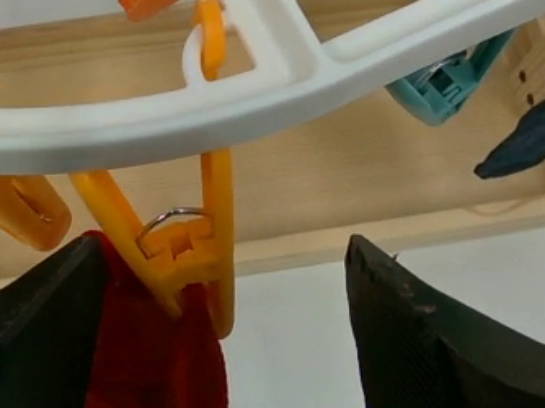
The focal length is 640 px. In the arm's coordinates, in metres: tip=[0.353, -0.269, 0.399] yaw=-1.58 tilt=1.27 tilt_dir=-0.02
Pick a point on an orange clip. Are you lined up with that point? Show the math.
Orange clip: pixel (22, 206)
Going straight down, the gripper lands at: (218, 252)
Offset right in the picture ≈ -0.040 m
Offset up in the picture ≈ 0.004 m
Picture right, in the arm's axes = (cos(yaw), sin(yaw)) = (cos(-1.58), sin(-1.58)) = (-0.009, -1.000)
Picture up, in the arm's axes = (-sin(yaw), cos(yaw)) = (1.000, -0.009)
Move = offset right × picture right + offset up × picture up = -0.040 × (-0.009, -1.000) + 0.004 × (1.000, -0.009) = (0.004, 0.040) m
Target = tip + move = (0.353, -0.269) + (0.004, 0.040) = (0.357, -0.229) m
Length of the move = √(0.004² + 0.040²) = 0.040 m
Lined up (within 0.02 m)? 0.040 ≥ 0.02, so no
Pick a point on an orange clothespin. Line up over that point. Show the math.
Orange clothespin: pixel (178, 255)
Going straight down, the gripper lands at: (218, 252)
Offset right in the picture ≈ -0.008 m
Offset up in the picture ≈ -0.008 m
Picture right, in the arm's axes = (cos(yaw), sin(yaw)) = (cos(-1.58), sin(-1.58)) = (-0.009, -1.000)
Picture up, in the arm's axes = (-sin(yaw), cos(yaw)) = (1.000, -0.009)
Move = offset right × picture right + offset up × picture up = -0.008 × (-0.009, -1.000) + (-0.008) × (1.000, -0.009) = (-0.008, 0.008) m
Target = tip + move = (0.353, -0.269) + (-0.008, 0.008) = (0.345, -0.261) m
Length of the move = √((-0.008)² + 0.008²) = 0.011 m
Lined up to begin with (within 0.02 m)? 0.011 < 0.02, so yes
